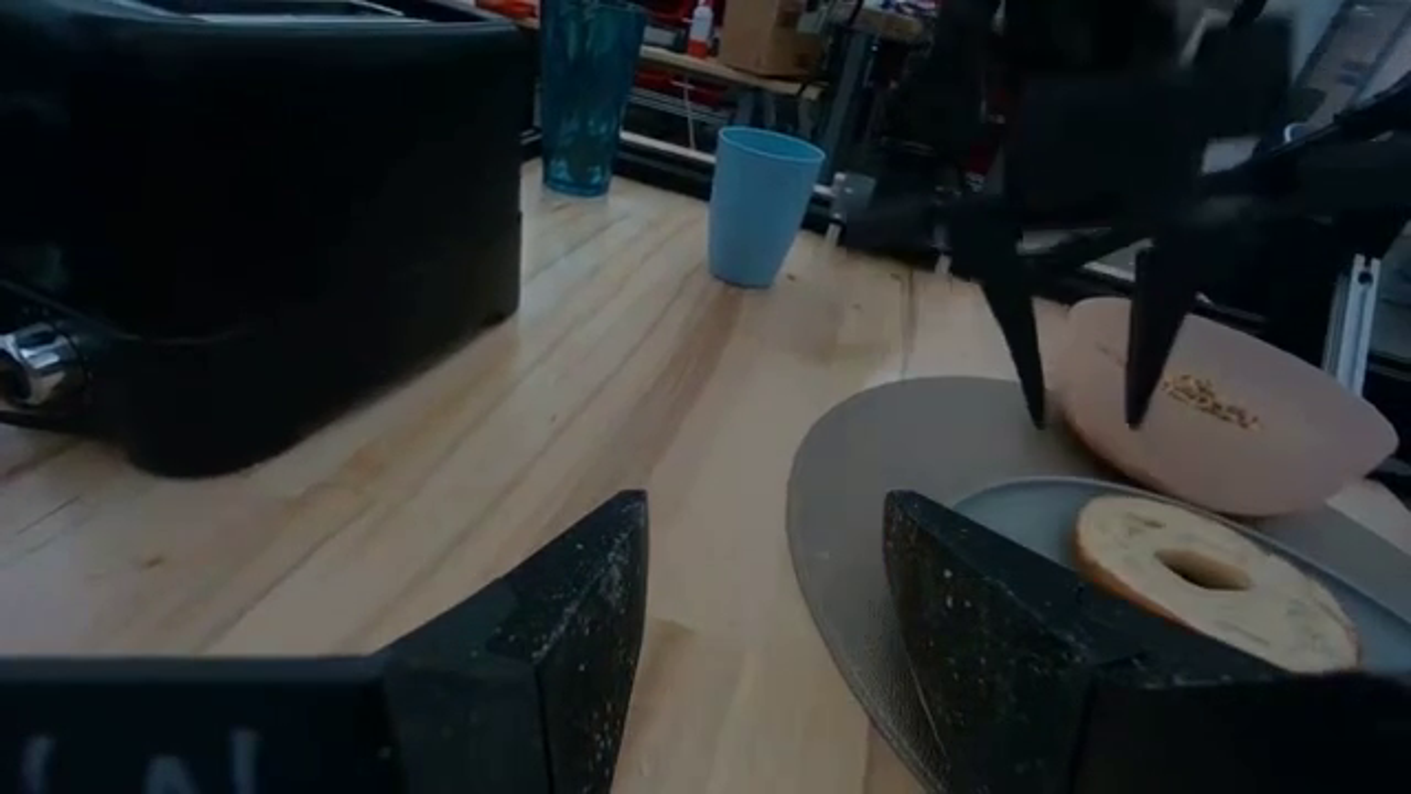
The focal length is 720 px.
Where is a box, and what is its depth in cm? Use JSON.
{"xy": [766, 47], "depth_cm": 225.4}
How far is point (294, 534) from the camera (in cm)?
26.0
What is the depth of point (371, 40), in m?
0.27
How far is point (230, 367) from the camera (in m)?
0.26
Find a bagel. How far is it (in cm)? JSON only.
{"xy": [1162, 554], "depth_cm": 32.7}
